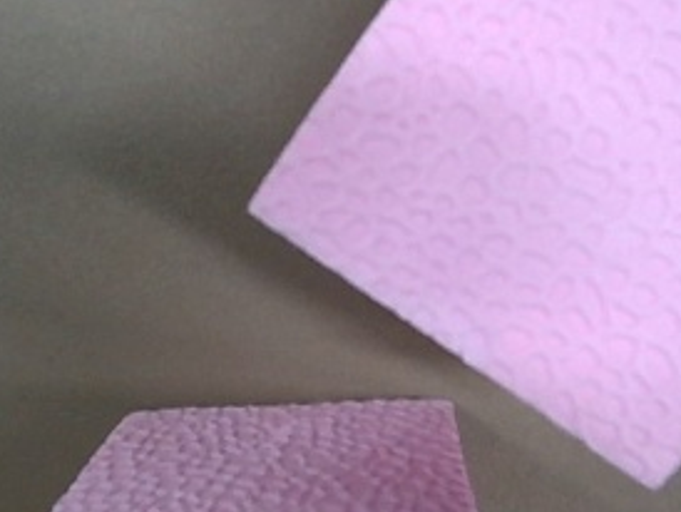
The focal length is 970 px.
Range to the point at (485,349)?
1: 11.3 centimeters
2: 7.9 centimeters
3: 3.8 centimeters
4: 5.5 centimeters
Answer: 1
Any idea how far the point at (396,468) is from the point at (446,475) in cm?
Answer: 0.7 centimeters
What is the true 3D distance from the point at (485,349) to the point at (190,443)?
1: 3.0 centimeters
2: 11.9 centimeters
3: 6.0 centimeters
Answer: 3
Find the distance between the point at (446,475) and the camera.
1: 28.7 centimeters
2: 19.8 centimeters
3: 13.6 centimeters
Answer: 3
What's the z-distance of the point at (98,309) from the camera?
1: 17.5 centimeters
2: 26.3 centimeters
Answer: 1
